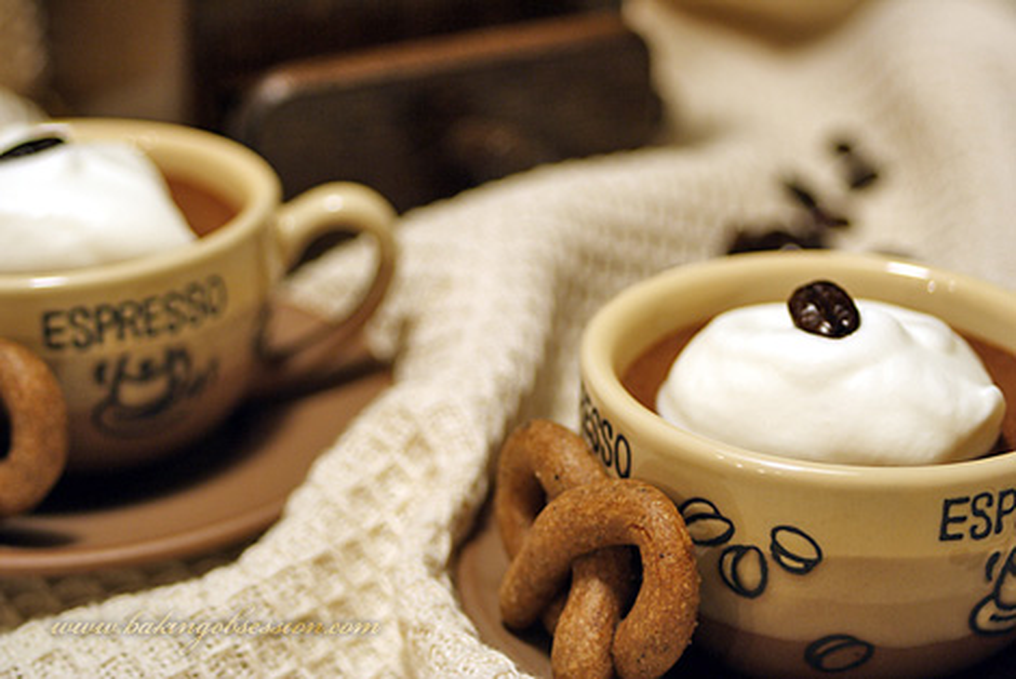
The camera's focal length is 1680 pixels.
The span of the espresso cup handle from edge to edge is 19 millimetres.
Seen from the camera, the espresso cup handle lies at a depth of 295 millimetres.
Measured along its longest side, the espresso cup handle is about 38 millimetres.
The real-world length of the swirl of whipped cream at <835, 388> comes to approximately 45 millimetres.
